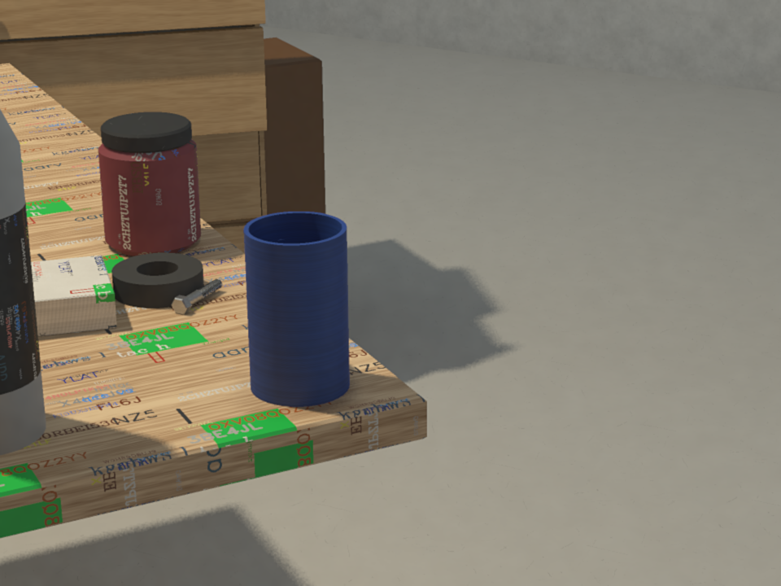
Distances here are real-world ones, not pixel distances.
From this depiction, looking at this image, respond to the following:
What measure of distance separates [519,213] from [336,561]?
1.486m

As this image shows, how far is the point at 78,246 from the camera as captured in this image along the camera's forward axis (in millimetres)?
1375

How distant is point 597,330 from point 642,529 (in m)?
0.711

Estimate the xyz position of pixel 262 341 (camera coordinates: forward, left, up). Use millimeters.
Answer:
(1076, 83, -31)

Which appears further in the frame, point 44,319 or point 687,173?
point 687,173

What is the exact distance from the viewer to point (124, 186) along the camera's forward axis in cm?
132.4

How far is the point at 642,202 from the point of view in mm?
3641

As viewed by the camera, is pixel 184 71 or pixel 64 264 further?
pixel 184 71

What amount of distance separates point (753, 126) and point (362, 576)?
7.713ft

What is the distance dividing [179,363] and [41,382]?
130mm

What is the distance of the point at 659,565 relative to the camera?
7.279 feet

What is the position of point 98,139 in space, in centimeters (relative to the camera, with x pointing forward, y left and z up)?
(166.8, 29.3, 15.4)

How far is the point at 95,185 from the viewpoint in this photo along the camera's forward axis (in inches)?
60.18

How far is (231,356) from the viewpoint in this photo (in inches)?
45.73

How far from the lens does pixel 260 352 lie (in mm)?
1080

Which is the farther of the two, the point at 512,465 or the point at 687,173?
the point at 687,173

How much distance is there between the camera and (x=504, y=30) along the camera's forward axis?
4876 millimetres
